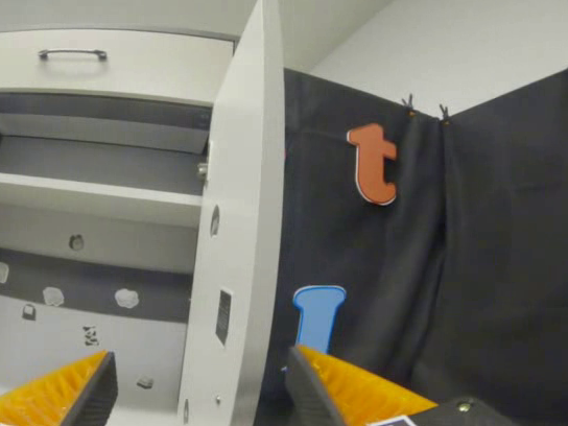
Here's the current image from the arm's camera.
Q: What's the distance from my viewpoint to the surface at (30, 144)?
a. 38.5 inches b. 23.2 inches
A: b
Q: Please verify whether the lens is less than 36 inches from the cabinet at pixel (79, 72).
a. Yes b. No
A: a
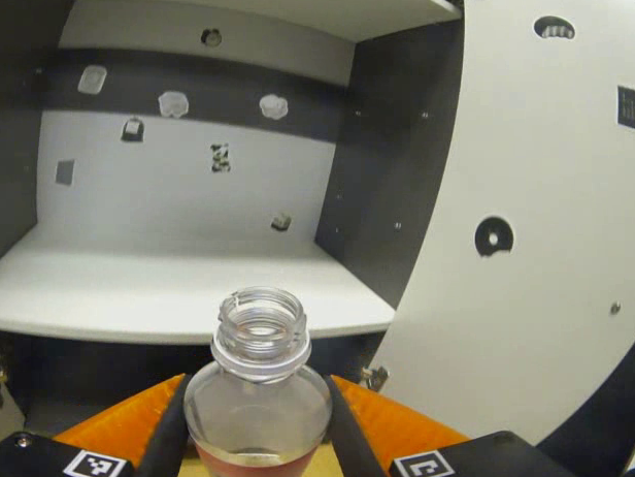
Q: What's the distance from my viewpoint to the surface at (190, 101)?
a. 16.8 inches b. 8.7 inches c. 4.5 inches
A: a
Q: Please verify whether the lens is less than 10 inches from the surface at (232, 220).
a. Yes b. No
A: b
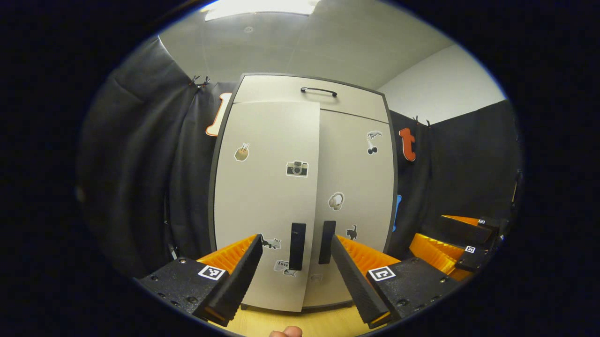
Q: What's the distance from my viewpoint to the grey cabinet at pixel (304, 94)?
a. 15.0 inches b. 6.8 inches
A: a
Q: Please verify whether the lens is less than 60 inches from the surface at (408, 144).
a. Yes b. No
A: a
